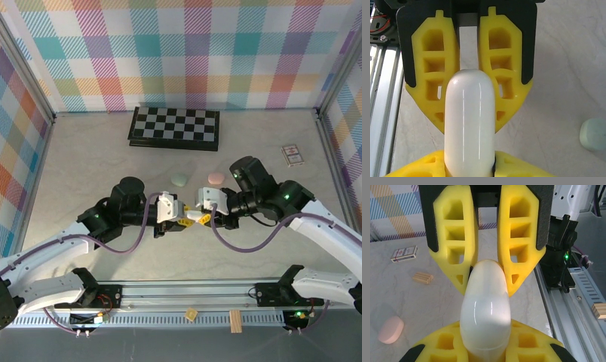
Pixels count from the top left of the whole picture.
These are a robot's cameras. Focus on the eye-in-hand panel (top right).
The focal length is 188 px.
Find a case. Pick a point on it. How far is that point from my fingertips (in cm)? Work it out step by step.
Where the fingertips would meet: pixel (469, 163), depth ≈ 9.3 cm
Case: pixel (470, 130), depth ≈ 7.1 cm
Ahead = object depth − fingertip depth = 7.1 − 9.3 = -2.2 cm
Right of the fingertips ≈ 0.0 cm
Down from the fingertips ≈ -2.1 cm
Straight-line distance = √(ahead² + right² + down²) = √((-2.2)² + 0.0² + (-2.1)²) = 3.0 cm
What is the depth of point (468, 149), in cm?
7.1
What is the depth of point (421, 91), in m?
0.095
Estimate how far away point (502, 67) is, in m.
0.101
